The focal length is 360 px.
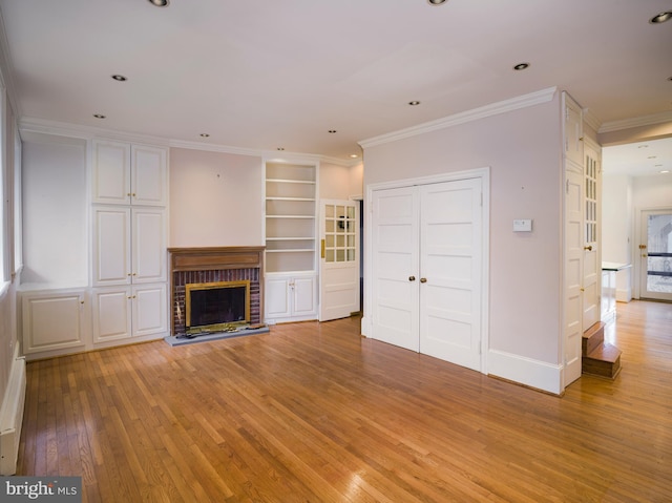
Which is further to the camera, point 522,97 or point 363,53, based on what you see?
point 522,97

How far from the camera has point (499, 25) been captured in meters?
2.29

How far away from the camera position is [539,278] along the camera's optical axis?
3408mm

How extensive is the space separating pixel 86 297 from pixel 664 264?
10706mm

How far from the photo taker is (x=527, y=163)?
346 cm

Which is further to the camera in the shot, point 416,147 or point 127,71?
point 416,147

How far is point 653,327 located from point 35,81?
849cm

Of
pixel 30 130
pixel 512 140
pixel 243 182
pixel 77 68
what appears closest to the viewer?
pixel 77 68

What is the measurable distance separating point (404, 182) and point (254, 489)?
11.9ft

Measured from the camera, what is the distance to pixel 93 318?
4574 millimetres

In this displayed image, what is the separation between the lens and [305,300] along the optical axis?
6.12 meters

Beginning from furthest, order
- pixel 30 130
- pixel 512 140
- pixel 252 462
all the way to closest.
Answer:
pixel 30 130, pixel 512 140, pixel 252 462

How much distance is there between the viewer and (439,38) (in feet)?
8.04

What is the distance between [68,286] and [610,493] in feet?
18.1

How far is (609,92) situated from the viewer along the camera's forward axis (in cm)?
331

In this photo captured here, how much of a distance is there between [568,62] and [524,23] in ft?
2.56

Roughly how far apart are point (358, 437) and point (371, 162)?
3578 mm

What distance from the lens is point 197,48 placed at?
103 inches

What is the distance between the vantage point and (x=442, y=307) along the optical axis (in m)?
4.22

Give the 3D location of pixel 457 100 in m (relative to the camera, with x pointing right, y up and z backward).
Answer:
(1.20, 1.50, -3.55)

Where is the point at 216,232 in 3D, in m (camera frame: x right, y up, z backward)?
(-1.84, 0.29, -5.52)

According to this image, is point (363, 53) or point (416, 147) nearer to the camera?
point (363, 53)

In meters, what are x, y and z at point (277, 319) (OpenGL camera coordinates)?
(-0.96, -1.13, -5.91)
